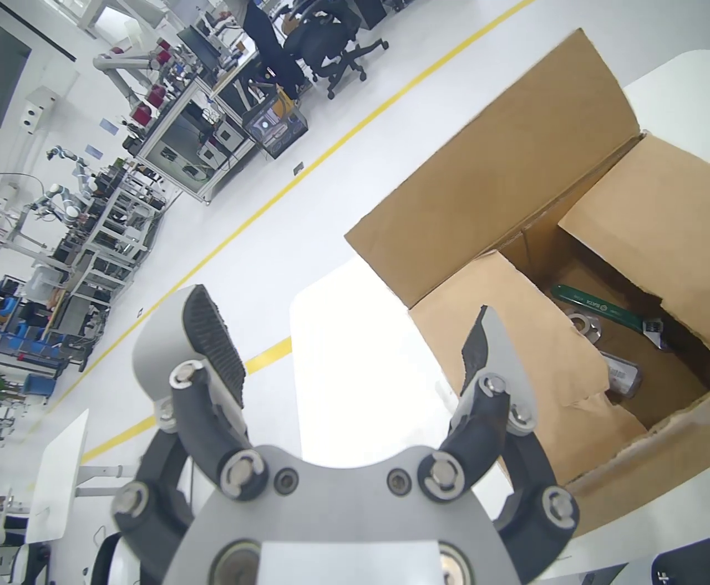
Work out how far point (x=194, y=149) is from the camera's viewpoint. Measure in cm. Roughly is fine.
291 cm

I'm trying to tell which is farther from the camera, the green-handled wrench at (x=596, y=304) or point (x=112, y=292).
Point (x=112, y=292)

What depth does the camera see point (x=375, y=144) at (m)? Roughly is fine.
1.80 m

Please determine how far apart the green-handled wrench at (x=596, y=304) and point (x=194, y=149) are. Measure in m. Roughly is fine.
3.69 m

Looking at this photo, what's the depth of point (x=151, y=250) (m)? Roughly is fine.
3.96 m

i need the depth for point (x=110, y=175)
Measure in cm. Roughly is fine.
405 cm

